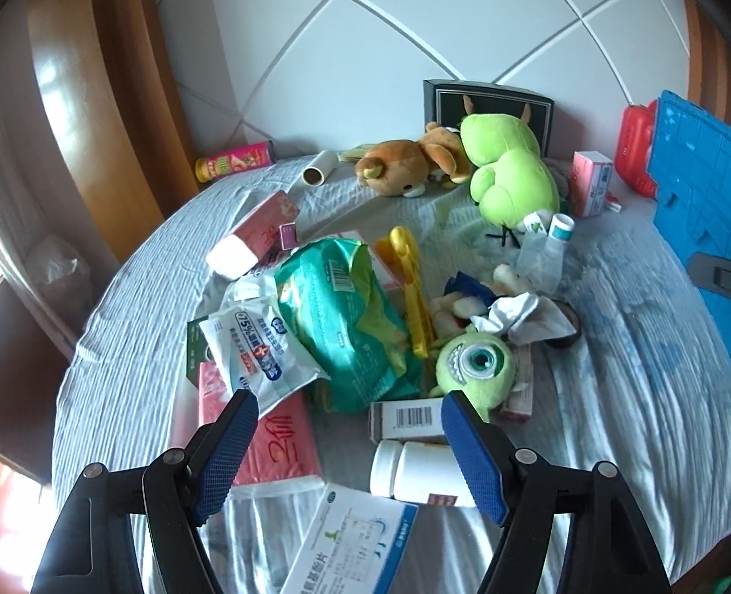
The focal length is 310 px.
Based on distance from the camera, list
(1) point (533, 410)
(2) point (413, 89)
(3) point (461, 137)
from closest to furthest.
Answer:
1. (1) point (533, 410)
2. (3) point (461, 137)
3. (2) point (413, 89)

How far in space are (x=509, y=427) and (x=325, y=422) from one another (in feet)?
0.527

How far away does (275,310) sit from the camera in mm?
254

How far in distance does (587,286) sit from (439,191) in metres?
0.299

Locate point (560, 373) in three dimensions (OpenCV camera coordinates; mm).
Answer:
(195, 73, 254)

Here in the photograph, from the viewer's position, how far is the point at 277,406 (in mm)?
205

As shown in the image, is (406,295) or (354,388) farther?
(406,295)

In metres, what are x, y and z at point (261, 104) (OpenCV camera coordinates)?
(-0.256, -0.491, 0.634)

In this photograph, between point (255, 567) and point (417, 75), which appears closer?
point (255, 567)

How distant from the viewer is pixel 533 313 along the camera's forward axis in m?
0.284

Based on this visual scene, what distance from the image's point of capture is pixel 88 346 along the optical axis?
0.330m

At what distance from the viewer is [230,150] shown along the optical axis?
72.1 centimetres

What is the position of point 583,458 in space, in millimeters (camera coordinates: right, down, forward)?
(196, 138, 192)

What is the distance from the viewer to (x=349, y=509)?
0.182 metres

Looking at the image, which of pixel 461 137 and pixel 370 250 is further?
pixel 461 137

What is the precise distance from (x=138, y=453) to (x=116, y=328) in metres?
0.228

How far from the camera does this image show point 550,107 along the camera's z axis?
19.10 inches

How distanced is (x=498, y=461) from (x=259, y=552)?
0.215 metres

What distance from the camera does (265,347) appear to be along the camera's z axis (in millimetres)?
229

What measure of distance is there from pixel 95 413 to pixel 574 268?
2.215 feet

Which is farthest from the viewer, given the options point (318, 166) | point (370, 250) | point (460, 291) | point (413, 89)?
point (413, 89)

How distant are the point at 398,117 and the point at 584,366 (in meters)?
0.670

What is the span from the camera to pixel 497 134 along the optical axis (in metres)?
0.380
